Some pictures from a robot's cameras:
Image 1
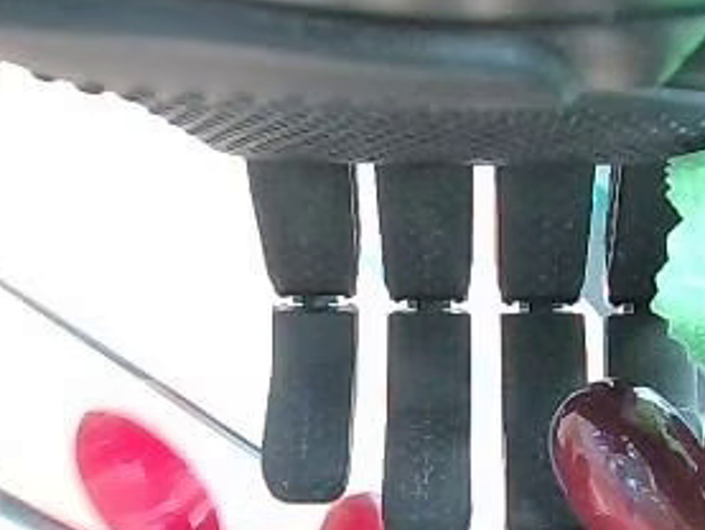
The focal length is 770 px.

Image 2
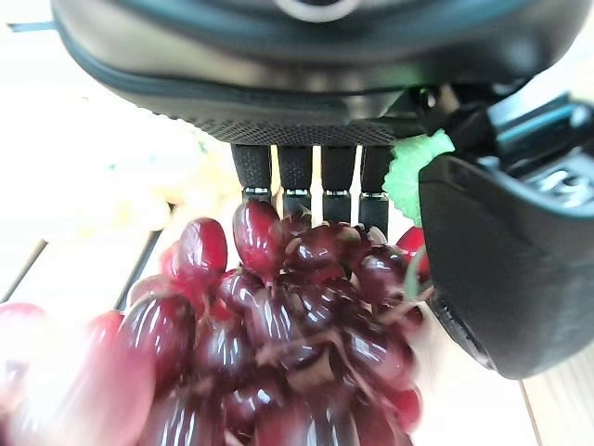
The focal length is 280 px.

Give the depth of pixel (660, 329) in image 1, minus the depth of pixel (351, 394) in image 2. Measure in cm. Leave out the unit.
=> 3.3
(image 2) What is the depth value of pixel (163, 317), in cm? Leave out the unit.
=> 7.2
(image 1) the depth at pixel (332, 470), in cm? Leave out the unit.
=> 13.5
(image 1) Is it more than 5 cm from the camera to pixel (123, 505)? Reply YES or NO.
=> YES
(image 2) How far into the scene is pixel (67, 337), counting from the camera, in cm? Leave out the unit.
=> 6.7
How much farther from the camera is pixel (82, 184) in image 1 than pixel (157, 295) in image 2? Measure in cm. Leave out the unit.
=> 24.1
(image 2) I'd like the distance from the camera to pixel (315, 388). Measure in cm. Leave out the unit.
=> 7.3
